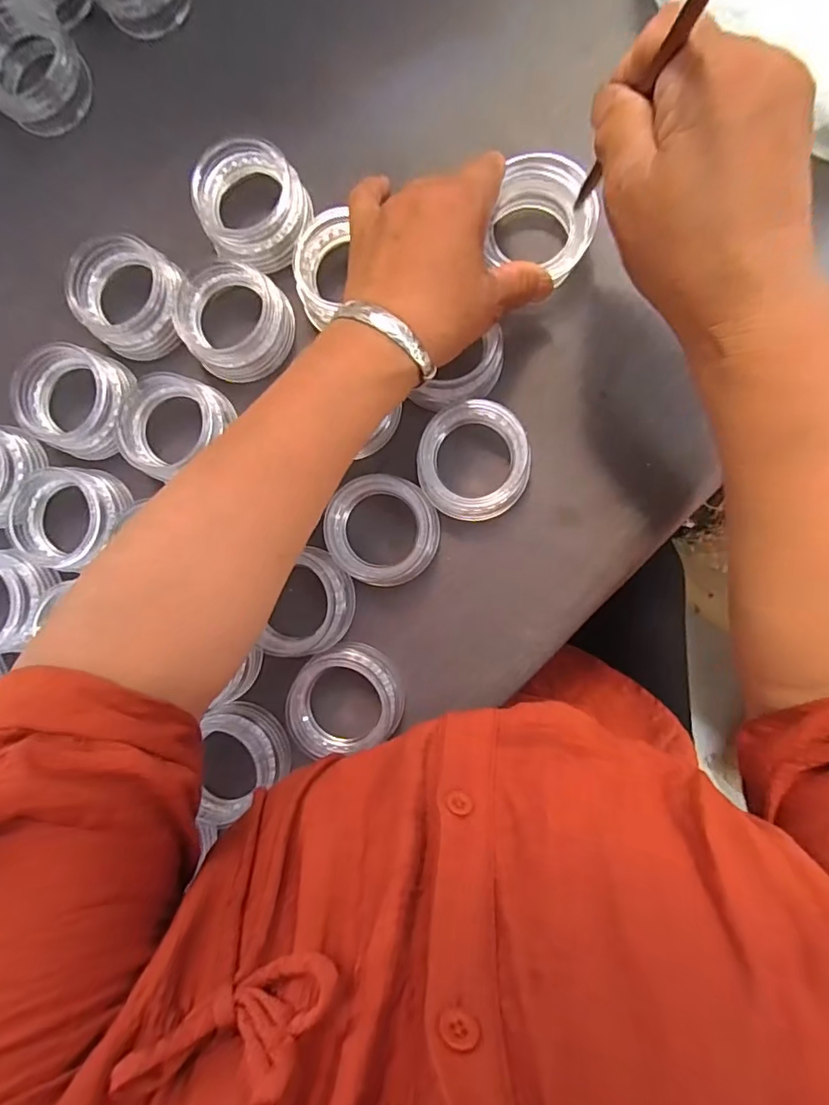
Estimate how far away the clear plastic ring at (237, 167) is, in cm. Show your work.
Endpoints: (256, 138), (256, 269)
Real size ≈ 8.0 cm
Size in the image = 269 − 138 = 131 px
Focal length ≈ 520 px
Depth = focal length × real size ÷ size in the image = 520 × 8.0 ÷ 131 = 31.8 cm
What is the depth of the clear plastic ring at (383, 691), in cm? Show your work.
Endpoints: (285, 703), (403, 702)
Real size ≈ 7.1 cm
Size in the image = √((403 − 285)² + (703 − 702)²) = 118 px
Depth = focal length × real size ÷ size in the image = 520 × 7.1 ÷ 118 = 31.3 cm
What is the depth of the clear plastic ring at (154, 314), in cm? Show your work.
Endpoints: (129, 235), (129, 360)
Real size ≈ 7.7 cm
Size in the image = 360 − 235 = 125 px
Depth = focal length × real size ÷ size in the image = 520 × 7.7 ÷ 125 = 32.0 cm
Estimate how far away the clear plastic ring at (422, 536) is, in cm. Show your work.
Endpoints: (323, 531), (439, 531)
Real size ≈ 7.0 cm
Size in the image = 439 − 323 = 116 px
Depth = focal length × real size ÷ size in the image = 520 × 7.0 ÷ 116 = 31.4 cm
